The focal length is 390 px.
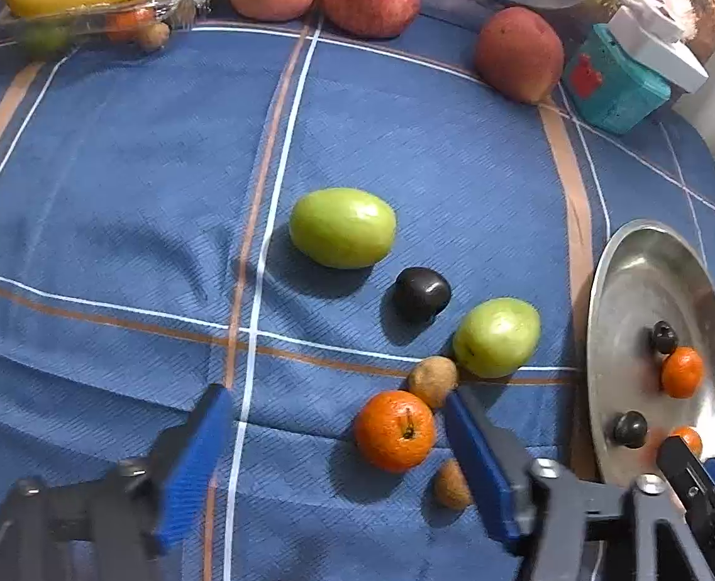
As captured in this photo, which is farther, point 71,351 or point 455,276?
point 455,276

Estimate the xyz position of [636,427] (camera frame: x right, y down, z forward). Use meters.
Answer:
(0.184, 0.090, 0.193)

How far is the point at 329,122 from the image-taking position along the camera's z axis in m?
0.22

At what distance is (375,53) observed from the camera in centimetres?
25.0

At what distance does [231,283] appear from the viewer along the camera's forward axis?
0.591ft

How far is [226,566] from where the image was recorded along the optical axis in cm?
13.9

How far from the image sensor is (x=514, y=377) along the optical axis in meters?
0.20

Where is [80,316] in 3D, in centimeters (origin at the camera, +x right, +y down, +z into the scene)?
(-13.8, 1.4, 15.7)

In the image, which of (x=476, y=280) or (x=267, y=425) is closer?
(x=267, y=425)

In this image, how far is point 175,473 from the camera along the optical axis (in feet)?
0.22

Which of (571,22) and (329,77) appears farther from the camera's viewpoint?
(571,22)

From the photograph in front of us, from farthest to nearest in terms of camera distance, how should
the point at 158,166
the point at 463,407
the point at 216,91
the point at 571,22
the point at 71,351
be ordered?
1. the point at 571,22
2. the point at 216,91
3. the point at 158,166
4. the point at 71,351
5. the point at 463,407

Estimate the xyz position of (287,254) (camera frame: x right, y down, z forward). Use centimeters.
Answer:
(-3.5, -1.8, 19.1)

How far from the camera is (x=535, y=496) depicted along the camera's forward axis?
6.9cm

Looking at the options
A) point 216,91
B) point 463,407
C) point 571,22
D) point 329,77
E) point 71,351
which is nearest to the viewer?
point 463,407

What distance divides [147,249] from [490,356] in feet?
0.58

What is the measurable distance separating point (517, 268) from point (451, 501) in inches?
5.38

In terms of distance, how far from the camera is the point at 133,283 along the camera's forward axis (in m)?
0.17

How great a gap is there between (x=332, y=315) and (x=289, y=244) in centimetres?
4.2

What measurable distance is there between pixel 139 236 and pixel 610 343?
30.0 cm

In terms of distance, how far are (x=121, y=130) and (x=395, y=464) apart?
0.24 meters

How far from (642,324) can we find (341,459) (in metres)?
0.25

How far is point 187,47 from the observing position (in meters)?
0.22
